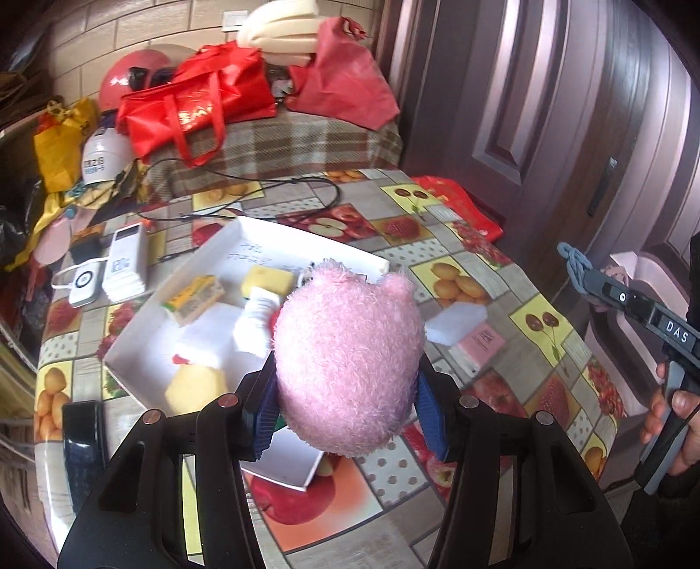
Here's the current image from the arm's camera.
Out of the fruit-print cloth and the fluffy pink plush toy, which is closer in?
the fluffy pink plush toy

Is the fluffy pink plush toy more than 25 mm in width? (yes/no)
yes

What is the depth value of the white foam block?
318 mm

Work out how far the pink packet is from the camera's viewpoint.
301 mm

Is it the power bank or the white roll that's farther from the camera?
the power bank

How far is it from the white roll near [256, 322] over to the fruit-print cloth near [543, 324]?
446 mm

